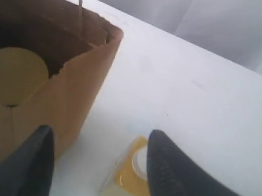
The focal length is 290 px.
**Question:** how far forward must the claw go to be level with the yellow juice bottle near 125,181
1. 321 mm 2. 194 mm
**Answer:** 2

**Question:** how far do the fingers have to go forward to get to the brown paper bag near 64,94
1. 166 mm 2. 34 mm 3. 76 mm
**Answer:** 1

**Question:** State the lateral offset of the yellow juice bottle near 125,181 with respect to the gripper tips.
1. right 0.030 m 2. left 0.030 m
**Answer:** 1

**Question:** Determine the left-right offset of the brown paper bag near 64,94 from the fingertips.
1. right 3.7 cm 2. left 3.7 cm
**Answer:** 2

